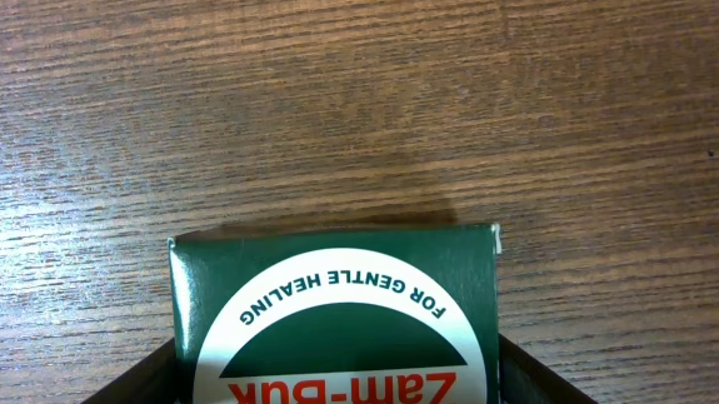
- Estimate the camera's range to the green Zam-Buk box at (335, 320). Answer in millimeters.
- 78 mm
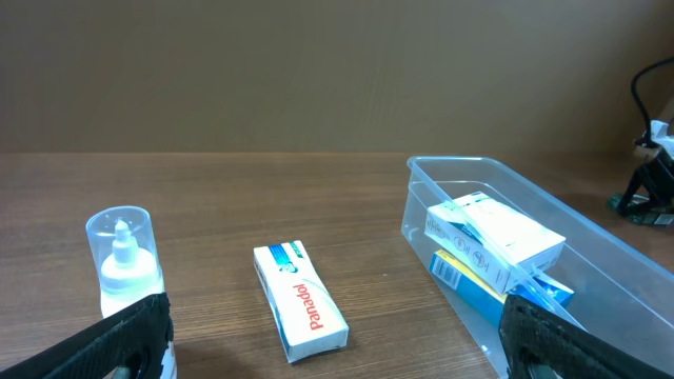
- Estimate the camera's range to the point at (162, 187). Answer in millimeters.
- 474 mm
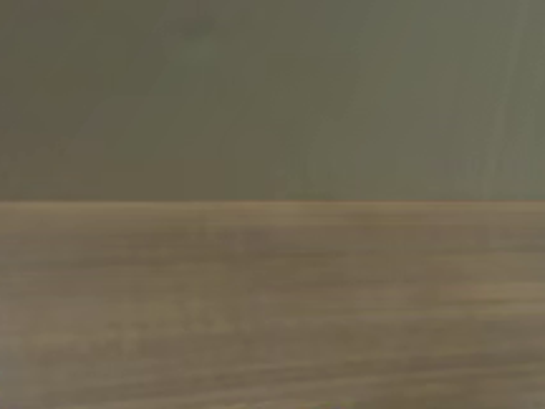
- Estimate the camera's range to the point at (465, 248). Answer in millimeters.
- 572 mm
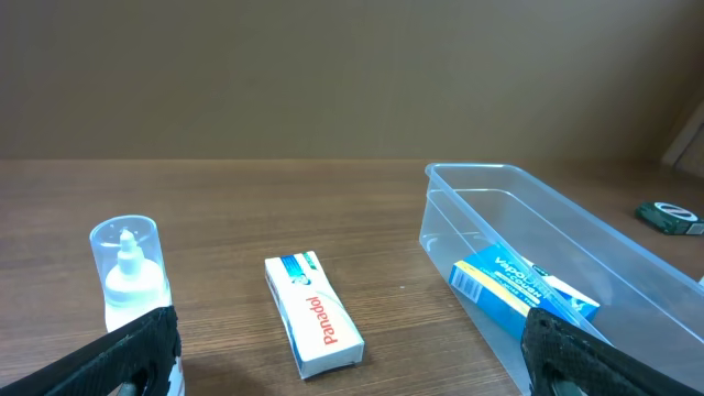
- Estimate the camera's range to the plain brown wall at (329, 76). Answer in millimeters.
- 564 mm
